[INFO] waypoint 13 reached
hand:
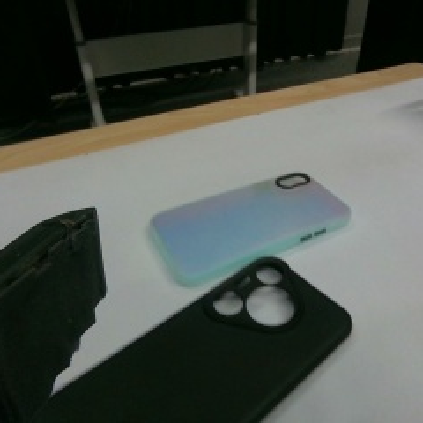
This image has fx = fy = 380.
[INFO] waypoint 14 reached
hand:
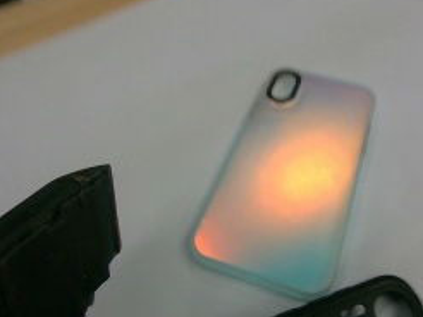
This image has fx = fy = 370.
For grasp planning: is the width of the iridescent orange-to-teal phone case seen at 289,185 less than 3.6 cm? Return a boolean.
False
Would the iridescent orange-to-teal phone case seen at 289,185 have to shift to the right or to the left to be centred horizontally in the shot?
Left.
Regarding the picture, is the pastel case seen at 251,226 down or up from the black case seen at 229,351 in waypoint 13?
Up.
